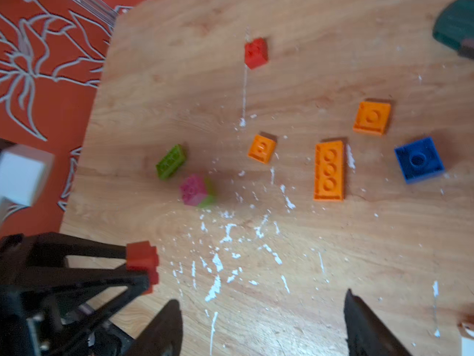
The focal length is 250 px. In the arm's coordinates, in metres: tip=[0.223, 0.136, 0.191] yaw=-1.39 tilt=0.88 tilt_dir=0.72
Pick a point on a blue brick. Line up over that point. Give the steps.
Blue brick: at (418, 157)
Where the gripper would land: (363, 267)
Offset right in the picture ≈ 0.061 m
Offset up in the picture ≈ 0.097 m
Picture right, in the arm's axes = (cos(yaw), sin(yaw)) = (cos(-1.39), sin(-1.39)) = (0.180, -0.984)
Picture up, in the arm's axes = (-sin(yaw), cos(yaw)) = (0.984, 0.180)
Move = offset right · picture right + offset up · picture up = 0.061 · (0.180, -0.984) + 0.097 · (0.984, 0.180) = (0.106, -0.043) m
New position = tip + move = (0.223, 0.136) + (0.106, -0.043) = (0.329, 0.093) m
Distance to move = √(0.106² + (-0.043)²) = 0.114 m
Lined up before the move (within 0.02 m)? 0.114 ≥ 0.02, so no
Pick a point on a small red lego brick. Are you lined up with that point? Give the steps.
Small red lego brick: at (255, 49)
Where the gripper would land: (363, 267)
Offset right in the picture ≈ -0.127 m
Offset up in the picture ≈ 0.289 m
Picture right, in the arm's axes = (cos(yaw), sin(yaw)) = (cos(-1.39), sin(-1.39)) = (0.180, -0.984)
Picture up, in the arm's axes = (-sin(yaw), cos(yaw)) = (0.984, 0.180)
Move = offset right · picture right + offset up · picture up = -0.127 · (0.180, -0.984) + 0.289 · (0.984, 0.180) = (0.262, 0.177) m
New position = tip + move = (0.223, 0.136) + (0.262, 0.177) = (0.485, 0.313) m
Distance to move = √(0.262² + 0.177²) = 0.316 m
Lined up (within 0.02 m)? 0.316 ≥ 0.02, so no
